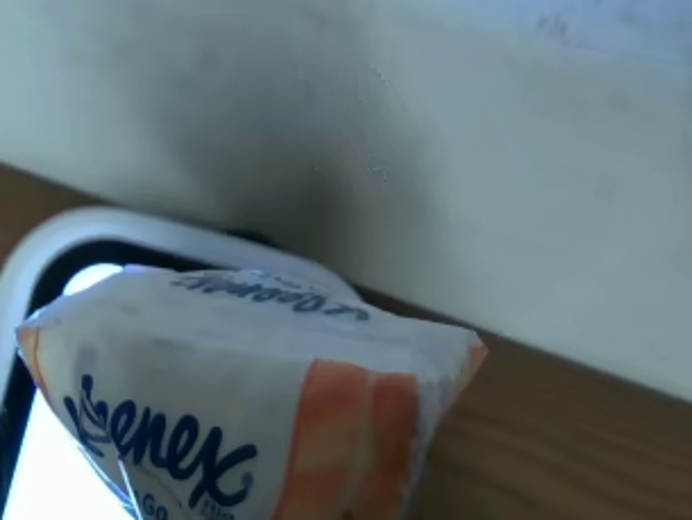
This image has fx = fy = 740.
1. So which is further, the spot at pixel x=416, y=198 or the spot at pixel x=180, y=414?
spot at pixel x=416, y=198
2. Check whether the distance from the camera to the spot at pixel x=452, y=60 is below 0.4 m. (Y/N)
Y
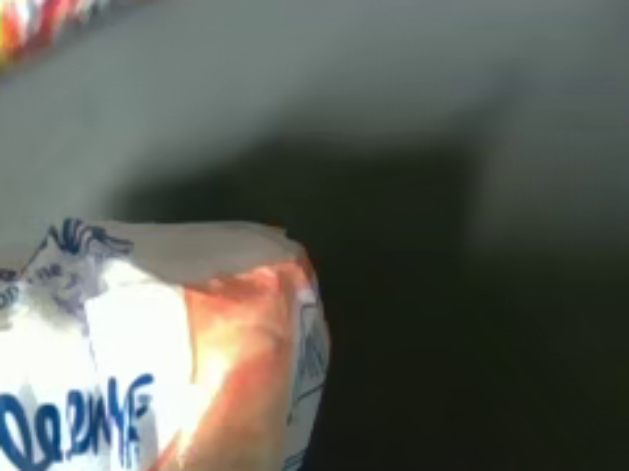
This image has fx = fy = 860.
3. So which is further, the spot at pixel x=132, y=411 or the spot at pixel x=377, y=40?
spot at pixel x=377, y=40
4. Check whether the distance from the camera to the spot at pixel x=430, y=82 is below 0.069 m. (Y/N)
N
